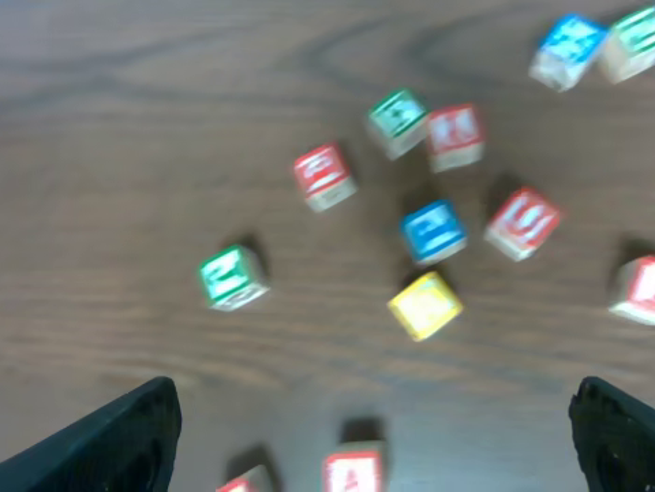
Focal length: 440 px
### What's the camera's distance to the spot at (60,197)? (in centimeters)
Somewhere near 38.1 centimeters.

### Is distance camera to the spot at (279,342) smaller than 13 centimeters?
No.

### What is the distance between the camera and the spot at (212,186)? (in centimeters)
It's about 35.1 centimeters away.

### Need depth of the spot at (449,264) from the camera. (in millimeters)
Maybe 295 millimeters.

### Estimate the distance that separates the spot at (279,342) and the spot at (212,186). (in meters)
Looks like 0.131 meters.

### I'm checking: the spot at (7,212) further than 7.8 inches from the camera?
Yes.

